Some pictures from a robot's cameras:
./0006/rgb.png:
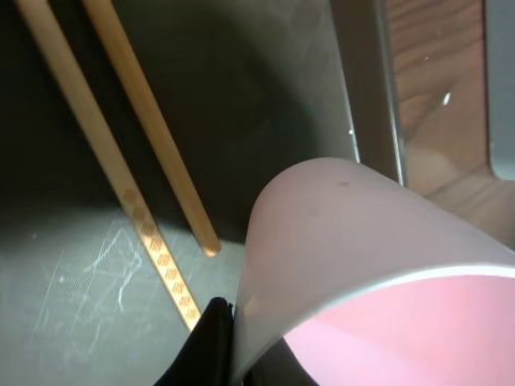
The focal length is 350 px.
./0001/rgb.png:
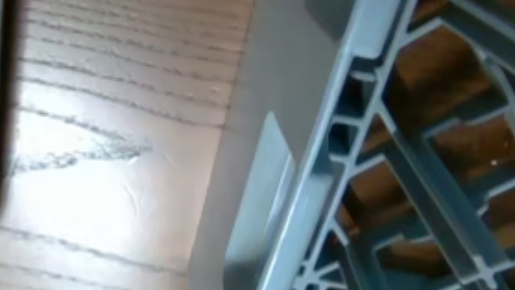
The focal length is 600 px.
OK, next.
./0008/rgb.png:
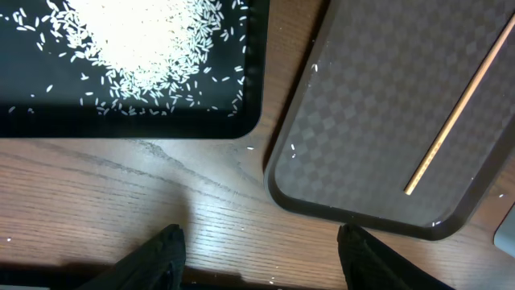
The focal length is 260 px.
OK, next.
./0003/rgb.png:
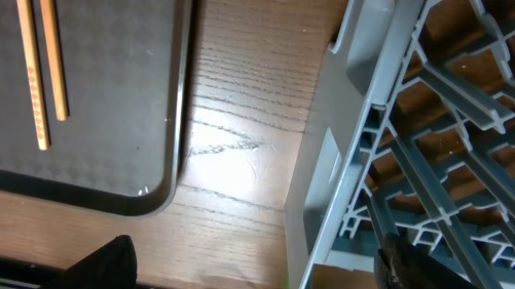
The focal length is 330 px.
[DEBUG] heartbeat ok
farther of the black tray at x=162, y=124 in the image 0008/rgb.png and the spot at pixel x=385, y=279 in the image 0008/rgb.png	the black tray at x=162, y=124 in the image 0008/rgb.png
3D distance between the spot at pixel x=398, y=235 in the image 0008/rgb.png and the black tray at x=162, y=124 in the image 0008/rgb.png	12 in
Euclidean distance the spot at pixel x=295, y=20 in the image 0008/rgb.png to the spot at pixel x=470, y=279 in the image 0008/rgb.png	19 in
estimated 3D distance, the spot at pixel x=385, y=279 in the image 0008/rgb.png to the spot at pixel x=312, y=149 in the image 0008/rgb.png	9 in
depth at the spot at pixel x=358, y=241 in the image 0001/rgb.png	10 in
